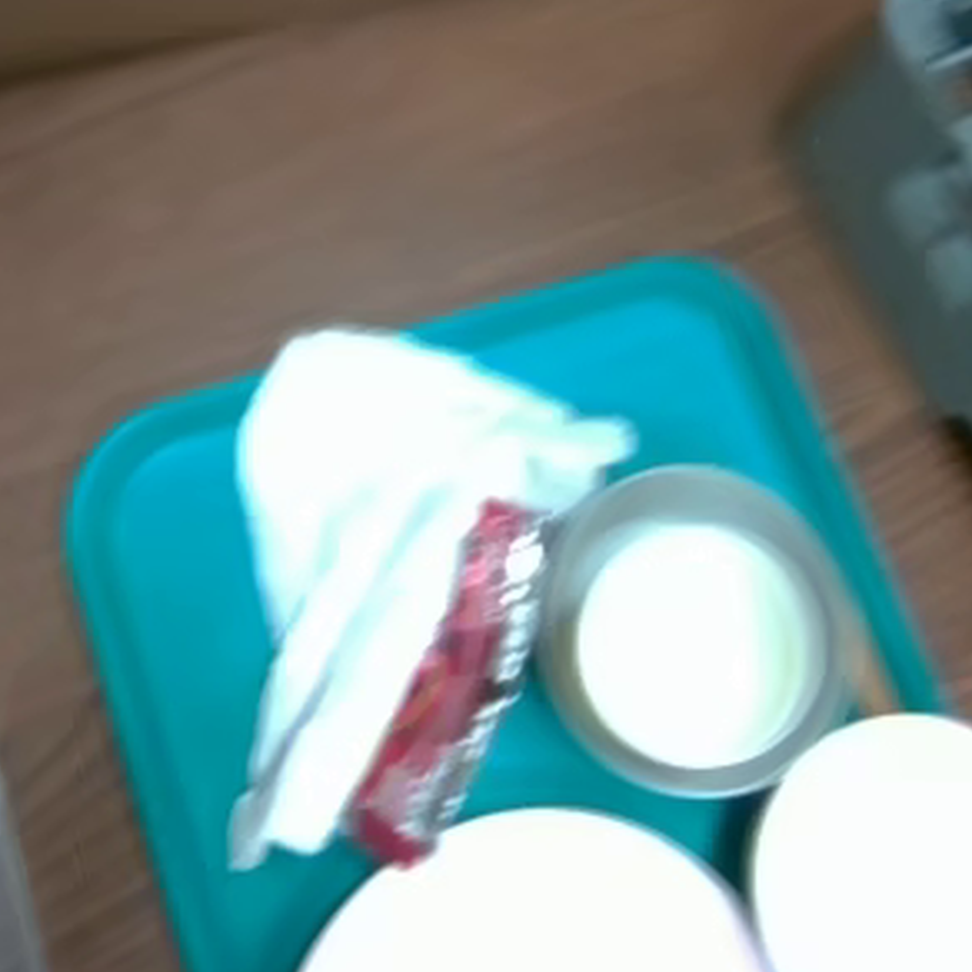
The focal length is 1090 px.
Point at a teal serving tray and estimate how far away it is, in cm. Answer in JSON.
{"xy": [644, 341], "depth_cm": 47.1}
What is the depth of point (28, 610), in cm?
39.6
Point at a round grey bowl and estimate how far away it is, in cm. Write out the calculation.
Pixel: (687, 490)
Edge pixels: (582, 507), (801, 754)
Apparent span = √((801 - 582)² + (754 - 507)²) = 330 px
Real span ≈ 11.2 cm
Distance from the camera = focal length × real span / apparent span = 1090 × 11.2 / 330 = 37.0 cm
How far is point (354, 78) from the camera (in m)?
0.48
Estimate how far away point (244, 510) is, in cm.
41.8
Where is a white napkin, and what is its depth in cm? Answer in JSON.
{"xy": [391, 437], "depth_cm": 43.1}
